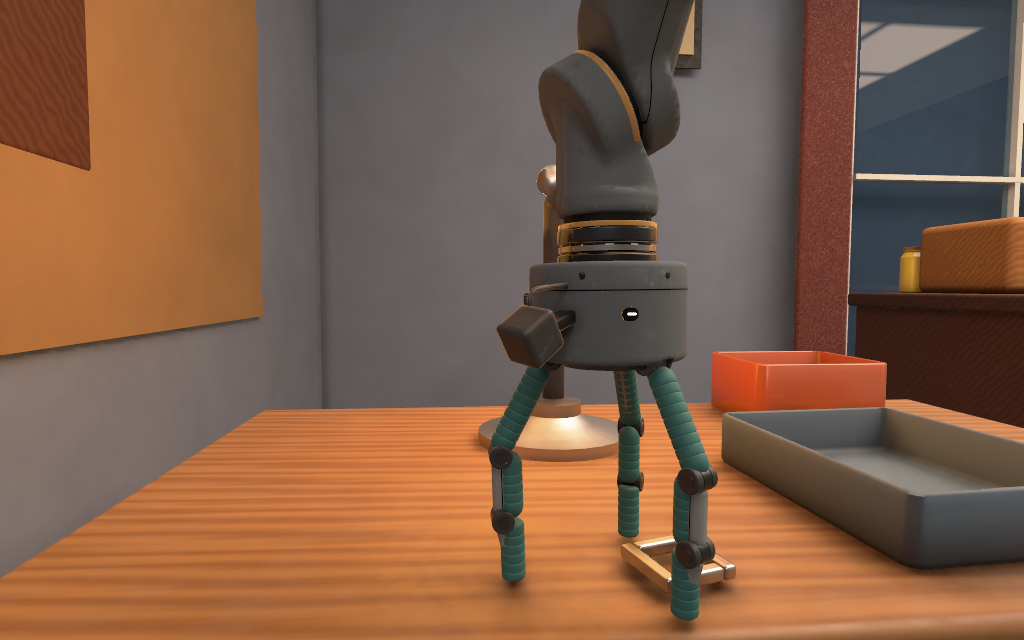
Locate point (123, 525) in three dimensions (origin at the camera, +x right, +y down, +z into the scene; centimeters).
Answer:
(-31.4, 16.6, 46.7)

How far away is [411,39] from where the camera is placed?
7.699 feet

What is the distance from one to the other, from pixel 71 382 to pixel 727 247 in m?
2.347

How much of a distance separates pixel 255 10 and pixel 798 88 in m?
2.169

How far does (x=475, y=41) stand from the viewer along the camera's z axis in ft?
7.779

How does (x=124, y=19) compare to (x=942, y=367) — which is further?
(x=942, y=367)

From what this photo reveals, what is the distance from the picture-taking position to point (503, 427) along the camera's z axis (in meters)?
0.366

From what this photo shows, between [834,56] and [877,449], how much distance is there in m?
2.256

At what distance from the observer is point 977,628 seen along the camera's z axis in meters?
0.336

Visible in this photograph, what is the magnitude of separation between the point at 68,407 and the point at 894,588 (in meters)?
1.001

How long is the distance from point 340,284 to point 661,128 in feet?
7.153

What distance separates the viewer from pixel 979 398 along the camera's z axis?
51.59 inches

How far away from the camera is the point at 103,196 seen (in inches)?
35.24

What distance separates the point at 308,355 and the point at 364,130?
3.075 feet

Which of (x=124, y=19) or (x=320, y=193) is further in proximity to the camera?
(x=320, y=193)

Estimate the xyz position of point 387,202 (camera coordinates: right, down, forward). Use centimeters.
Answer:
(-51.3, -48.4, 237.4)

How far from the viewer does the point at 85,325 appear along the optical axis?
0.851 m

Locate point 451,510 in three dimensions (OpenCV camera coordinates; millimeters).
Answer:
(-52, 165, 500)

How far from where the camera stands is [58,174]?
0.794m

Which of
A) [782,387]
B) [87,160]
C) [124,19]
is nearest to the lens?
[782,387]

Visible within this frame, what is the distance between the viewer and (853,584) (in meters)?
0.377

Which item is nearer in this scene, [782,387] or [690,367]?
[782,387]

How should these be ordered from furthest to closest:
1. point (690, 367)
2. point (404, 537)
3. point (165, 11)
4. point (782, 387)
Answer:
point (690, 367) > point (165, 11) > point (782, 387) > point (404, 537)
